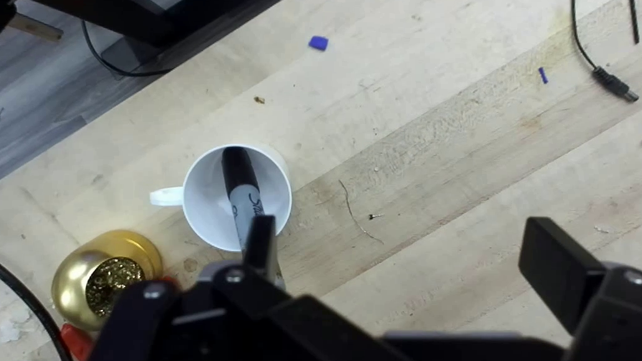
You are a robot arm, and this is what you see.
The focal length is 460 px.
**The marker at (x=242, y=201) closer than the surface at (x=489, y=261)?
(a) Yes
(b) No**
(a)

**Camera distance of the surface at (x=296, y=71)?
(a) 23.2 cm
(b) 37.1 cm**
(b)

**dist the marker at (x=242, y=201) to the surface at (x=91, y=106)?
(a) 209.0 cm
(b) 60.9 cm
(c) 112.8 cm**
(c)

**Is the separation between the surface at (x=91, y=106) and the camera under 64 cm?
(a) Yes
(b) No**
(b)

